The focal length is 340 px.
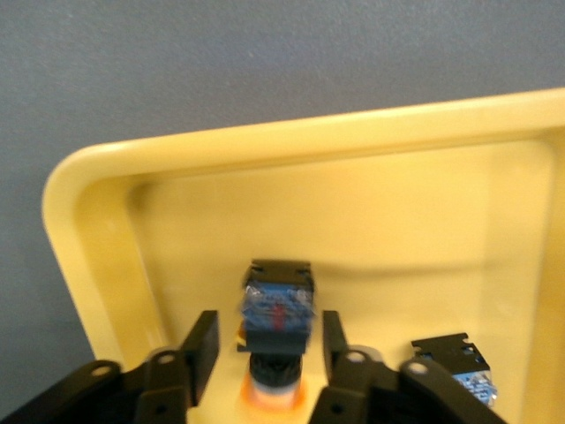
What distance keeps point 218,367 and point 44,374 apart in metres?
0.125

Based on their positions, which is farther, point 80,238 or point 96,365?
point 80,238

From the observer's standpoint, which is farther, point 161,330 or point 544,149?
point 161,330

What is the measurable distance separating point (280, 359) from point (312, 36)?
157 millimetres

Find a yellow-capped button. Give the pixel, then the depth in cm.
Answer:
[275, 396], 18.0 cm

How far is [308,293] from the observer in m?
0.161

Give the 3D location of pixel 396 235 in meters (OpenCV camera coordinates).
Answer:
(0.060, 0.012, 0.183)

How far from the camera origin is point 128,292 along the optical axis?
0.185 m

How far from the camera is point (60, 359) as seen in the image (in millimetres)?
229

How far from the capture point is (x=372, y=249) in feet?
0.611

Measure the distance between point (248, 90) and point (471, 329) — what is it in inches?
7.23

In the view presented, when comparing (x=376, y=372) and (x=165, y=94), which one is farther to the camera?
(x=165, y=94)

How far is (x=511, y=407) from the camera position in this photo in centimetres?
21.7

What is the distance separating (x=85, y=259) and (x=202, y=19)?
0.411ft

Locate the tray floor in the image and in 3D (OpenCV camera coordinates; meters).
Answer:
(371, 222), at (0.046, 0.005, 0.181)

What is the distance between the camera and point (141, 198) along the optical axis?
0.182m

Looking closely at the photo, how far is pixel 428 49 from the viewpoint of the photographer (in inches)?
6.10

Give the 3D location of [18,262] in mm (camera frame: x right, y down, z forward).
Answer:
(-162, 30, 206)

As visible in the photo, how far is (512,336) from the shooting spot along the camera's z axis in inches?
7.84
